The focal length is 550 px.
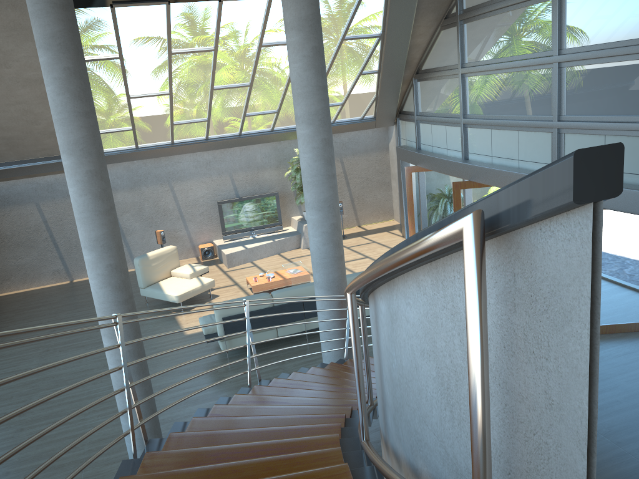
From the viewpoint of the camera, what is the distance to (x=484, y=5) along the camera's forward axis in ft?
29.2

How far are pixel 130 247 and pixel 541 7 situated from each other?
10.4 m

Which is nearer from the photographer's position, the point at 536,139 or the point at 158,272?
the point at 536,139

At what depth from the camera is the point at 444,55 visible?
10552 millimetres

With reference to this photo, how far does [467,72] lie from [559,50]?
232cm

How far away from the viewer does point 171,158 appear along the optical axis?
13538mm

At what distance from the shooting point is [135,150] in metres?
12.1

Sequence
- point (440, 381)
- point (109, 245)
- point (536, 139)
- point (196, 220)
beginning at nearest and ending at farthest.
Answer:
point (440, 381)
point (109, 245)
point (536, 139)
point (196, 220)

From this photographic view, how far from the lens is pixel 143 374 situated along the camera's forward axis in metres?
5.77

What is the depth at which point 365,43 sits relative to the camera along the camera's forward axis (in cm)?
1035

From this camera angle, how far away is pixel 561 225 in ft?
3.22

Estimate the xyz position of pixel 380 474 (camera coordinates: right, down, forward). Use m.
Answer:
(0.23, 0.88, 2.07)

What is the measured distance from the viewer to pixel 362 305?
343 cm

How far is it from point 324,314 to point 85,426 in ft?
11.3

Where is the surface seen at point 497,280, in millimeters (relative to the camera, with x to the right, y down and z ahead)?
(385, 89, 1200)

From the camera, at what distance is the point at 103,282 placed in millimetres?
5399

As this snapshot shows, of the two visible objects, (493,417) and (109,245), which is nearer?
(493,417)

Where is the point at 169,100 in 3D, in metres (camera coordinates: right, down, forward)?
(-2.86, -2.65, 10.53)

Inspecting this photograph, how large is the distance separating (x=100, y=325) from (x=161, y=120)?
9.28 m

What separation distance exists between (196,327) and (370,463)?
189cm

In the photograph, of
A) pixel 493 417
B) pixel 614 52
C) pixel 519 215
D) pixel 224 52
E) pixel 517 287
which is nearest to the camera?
pixel 519 215

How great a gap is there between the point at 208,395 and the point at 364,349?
450cm
